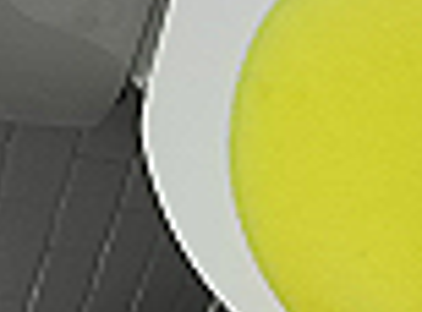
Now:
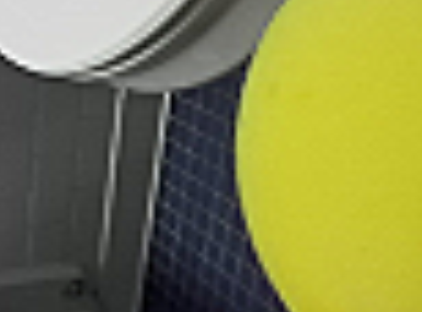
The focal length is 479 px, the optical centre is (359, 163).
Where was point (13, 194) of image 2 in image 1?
[121, 288]
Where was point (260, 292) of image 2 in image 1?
out of view
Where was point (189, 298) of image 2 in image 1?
out of view
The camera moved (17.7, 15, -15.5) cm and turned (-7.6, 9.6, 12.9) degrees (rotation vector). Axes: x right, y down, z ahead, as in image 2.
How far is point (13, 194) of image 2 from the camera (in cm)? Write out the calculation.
In image 1: (121, 288)
Lens distortion: small
Without the rotation = (121, 288) rotated by (7.6, -9.6, -12.9) degrees = (53, 293)
Shift in y = 293 - 194 = 99 px
Pixels from centre = 293 - 163 = 130 px
Depth = (focal length · move down - pixels from centre · move ahead) / shift = (479 · 15 - 130 · (-15.5)) / 99 = (7185 - (-2015)) / 99 = 9200 / 99 = 92.9 cm
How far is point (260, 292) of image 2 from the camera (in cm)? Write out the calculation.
In image 1: out of view, so can't triangulate
Depth ≈ 95.8 cm
